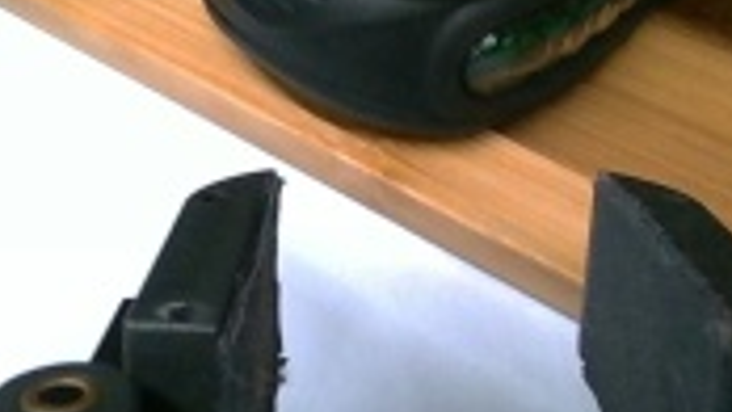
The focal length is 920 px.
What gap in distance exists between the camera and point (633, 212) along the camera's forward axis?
9.3 centimetres

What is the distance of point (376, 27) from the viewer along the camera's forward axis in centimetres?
14.0

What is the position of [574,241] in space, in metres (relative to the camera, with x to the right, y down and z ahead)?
(0.032, 0.006, 0.143)

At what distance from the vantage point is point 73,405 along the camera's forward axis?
2.67 inches

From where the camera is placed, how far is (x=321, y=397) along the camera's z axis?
0.455 feet

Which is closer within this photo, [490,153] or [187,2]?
[490,153]

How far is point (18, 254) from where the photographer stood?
155 millimetres

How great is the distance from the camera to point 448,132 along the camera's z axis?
0.151m

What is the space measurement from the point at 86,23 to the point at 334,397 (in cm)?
9.1

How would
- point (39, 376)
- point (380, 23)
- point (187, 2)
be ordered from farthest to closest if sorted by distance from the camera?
point (187, 2)
point (380, 23)
point (39, 376)

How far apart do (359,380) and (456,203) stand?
3.2 cm

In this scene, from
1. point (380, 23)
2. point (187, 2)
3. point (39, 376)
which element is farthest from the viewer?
point (187, 2)

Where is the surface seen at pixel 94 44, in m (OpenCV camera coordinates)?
(-0.054, -0.032, 0.179)

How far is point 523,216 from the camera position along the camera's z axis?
0.146 metres

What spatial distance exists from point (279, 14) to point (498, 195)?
4.6cm

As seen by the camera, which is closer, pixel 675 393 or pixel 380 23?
pixel 675 393

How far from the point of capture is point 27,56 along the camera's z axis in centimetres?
18.4

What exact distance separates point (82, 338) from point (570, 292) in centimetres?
7.7

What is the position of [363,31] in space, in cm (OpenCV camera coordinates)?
(0.0, -2.7, 14.0)

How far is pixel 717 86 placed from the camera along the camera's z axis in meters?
0.170

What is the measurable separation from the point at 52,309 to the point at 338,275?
0.154 feet

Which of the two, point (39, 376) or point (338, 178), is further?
point (338, 178)

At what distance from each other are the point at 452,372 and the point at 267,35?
61mm
